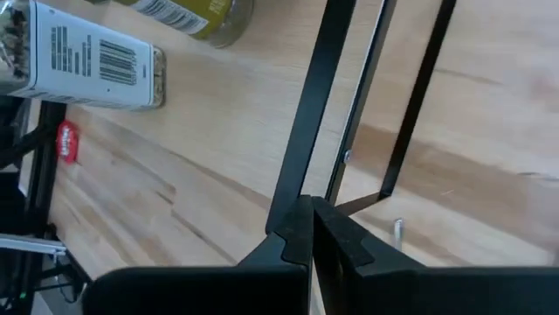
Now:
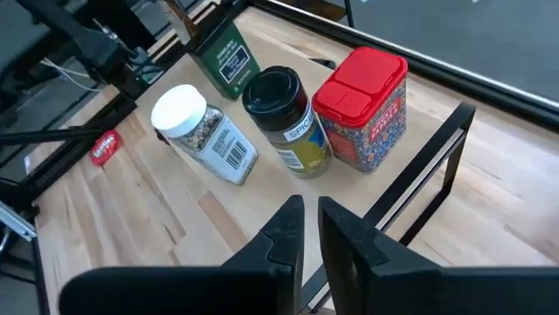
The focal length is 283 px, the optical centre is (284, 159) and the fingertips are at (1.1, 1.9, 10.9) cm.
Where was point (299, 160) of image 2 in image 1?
[186, 9]
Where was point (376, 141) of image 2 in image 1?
out of view
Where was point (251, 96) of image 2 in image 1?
out of view
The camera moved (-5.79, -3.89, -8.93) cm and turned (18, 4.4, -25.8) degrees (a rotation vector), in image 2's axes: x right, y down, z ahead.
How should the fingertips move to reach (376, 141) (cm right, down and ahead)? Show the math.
Same point in image 1: out of view, so can't triangulate
Estimated depth ≈ 22.2 cm
Right of the camera = (x - centre x) · depth / focal length = (376 - 284) · 22.2 / 283 = 7.2 cm
Down from the camera = (y - centre y) · depth / focal length = (141 - 159) · 22.2 / 283 = -1.4 cm
Offset = (right, down, depth) - fingertips = (7.2, -1.4, 22.2) - (1.1, 1.9, 10.9) = (6.1, -3.3, 11.3) cm
Between the fingers? no
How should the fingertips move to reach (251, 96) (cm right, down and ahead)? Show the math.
Same point in image 1: out of view, so can't triangulate
Estimated depth ≈ 20.0 cm
Right of the camera = (x - centre x) · depth / focal length = (251 - 284) · 20.0 / 283 = -2.3 cm
Down from the camera = (y - centre y) · depth / focal length = (96 - 159) · 20.0 / 283 = -4.5 cm
Offset = (right, down, depth) - fingertips = (-2.3, -4.5, 20.0) - (1.1, 1.9, 10.9) = (-3.4, -6.4, 9.1) cm
Between the fingers? no
